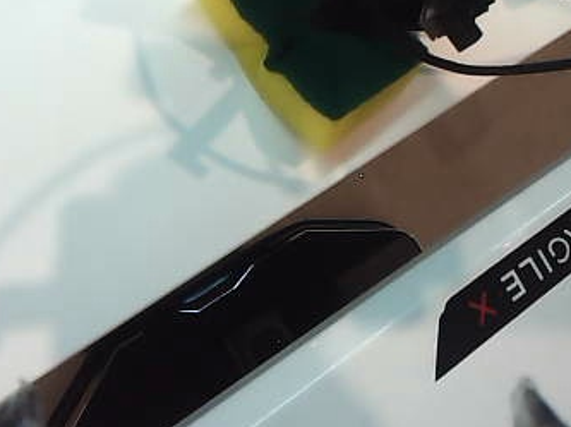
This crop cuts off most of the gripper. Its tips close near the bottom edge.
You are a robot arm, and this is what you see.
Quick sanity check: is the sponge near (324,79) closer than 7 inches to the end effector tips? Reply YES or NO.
NO
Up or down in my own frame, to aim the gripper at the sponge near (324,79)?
down
